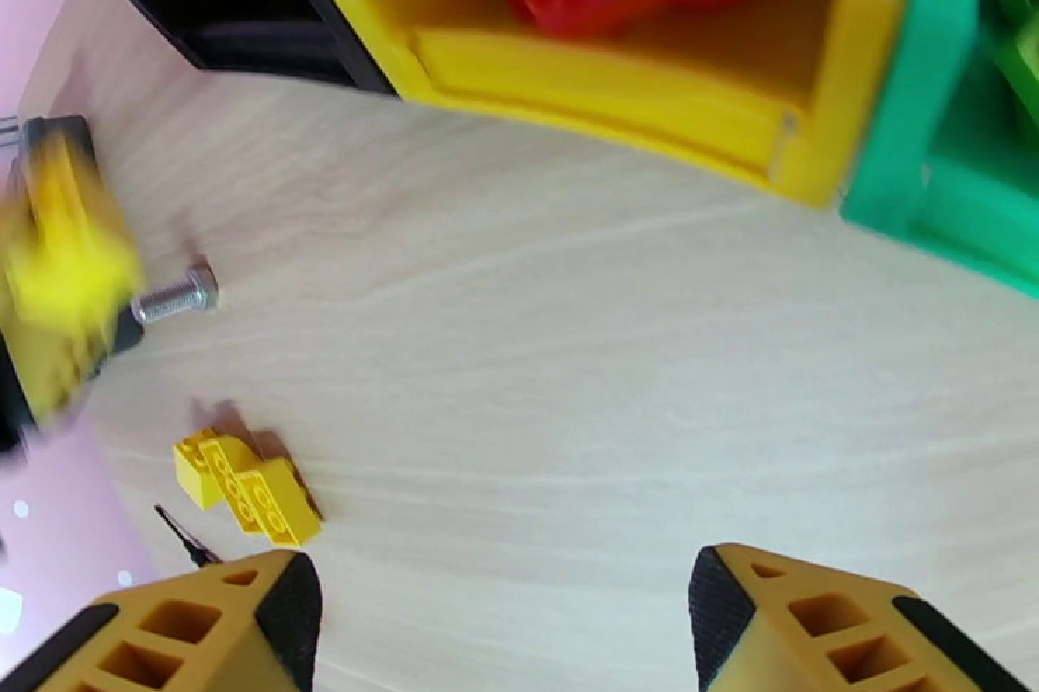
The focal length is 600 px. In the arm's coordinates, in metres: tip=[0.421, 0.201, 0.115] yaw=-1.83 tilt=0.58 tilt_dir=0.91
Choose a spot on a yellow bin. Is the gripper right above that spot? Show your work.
Yellow bin: pixel (756, 93)
Spot straight below the gripper: (678, 370)
Error right in the picture ~ 0.024 m
Error up in the picture ~ 0.081 m
Picture right, in the arm's axes = (cos(yaw), sin(yaw)) = (cos(-1.83), sin(-1.83)) = (-0.256, -0.967)
Picture up, in the arm's axes = (-sin(yaw), cos(yaw)) = (0.967, -0.256)
Move = error right * picture right + error up * picture up = 0.024 * (-0.256, -0.967) + 0.081 * (0.967, -0.256) = (0.072, -0.044) m
Goal = tip + move = (0.421, 0.201) + (0.072, -0.044) = (0.493, 0.157) m
Length of the move = sqrt(0.072**2 + (-0.044)**2) = 0.084 m
Lined up (within 0.02 m)? 0.084 >= 0.02, so no
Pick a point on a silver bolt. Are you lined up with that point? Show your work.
Silver bolt: pixel (194, 294)
Spot straight below the gripper: (678, 370)
Error right in the picture ~ -0.250 m
Error up in the picture ~ -0.005 m (measured in the arm's xy plane; from this camera angle, the point appears above the landing spot)
Picture right, in the arm's axes = (cos(yaw), sin(yaw)) = (cos(-1.83), sin(-1.83)) = (-0.256, -0.967)
Picture up, in the arm's axes = (-sin(yaw), cos(yaw)) = (0.967, -0.256)
Move = error right * picture right + error up * picture up = -0.250 * (-0.256, -0.967) + (-0.005) * (0.967, -0.256) = (0.059, 0.243) m
Goal = tip + move = (0.421, 0.201) + (0.059, 0.243) = (0.480, 0.444) m
Length of the move = sqrt(0.059**2 + 0.243**2) = 0.250 m
Lined up (within 0.02 m)? 0.250 >= 0.02, so no
